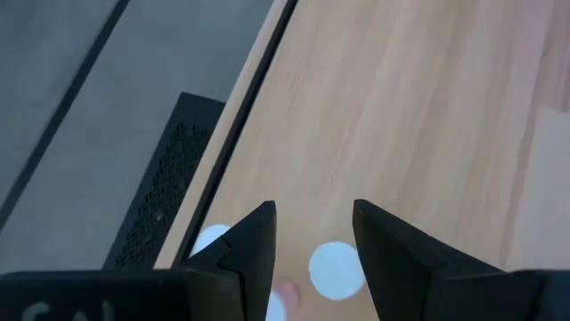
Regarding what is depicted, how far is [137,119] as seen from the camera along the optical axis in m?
1.362

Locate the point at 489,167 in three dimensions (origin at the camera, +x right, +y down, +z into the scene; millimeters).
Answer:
(138, 3, 195)

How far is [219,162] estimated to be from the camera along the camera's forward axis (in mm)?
257

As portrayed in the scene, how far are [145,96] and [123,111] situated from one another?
5.11 inches

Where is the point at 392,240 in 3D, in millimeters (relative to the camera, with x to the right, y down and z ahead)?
(27, 20, 73)

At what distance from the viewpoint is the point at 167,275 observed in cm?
3.5

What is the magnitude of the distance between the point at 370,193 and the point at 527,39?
164mm

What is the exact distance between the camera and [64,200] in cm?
132.1

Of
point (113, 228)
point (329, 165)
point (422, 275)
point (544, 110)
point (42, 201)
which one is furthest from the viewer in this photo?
point (42, 201)

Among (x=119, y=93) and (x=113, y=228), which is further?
(x=119, y=93)

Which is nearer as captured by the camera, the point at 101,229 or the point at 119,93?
the point at 101,229

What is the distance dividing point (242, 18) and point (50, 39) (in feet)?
3.757

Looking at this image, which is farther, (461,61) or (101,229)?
(101,229)

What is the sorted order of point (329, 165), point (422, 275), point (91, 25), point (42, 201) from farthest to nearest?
1. point (91, 25)
2. point (42, 201)
3. point (329, 165)
4. point (422, 275)

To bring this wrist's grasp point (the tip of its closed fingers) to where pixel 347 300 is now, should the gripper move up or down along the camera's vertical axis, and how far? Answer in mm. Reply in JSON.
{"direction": "down", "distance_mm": 70}

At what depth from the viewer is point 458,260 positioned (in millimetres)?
61

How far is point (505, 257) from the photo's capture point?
0.702 ft

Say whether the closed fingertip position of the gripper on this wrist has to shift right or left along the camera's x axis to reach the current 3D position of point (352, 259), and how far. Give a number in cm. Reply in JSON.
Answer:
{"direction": "right", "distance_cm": 2.0}

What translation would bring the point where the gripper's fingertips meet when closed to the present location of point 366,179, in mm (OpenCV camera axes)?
(47, -7, 98)

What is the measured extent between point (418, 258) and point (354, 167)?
15.1cm

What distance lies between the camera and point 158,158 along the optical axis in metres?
0.618

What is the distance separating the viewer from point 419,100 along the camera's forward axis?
0.216 metres

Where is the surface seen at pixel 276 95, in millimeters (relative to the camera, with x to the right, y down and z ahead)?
(-9, -56, 238)

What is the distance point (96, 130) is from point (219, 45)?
2.387 ft

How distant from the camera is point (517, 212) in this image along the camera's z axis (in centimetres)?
22.1

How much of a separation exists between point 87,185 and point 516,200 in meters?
1.555

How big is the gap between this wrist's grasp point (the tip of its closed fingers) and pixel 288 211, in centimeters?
10.4
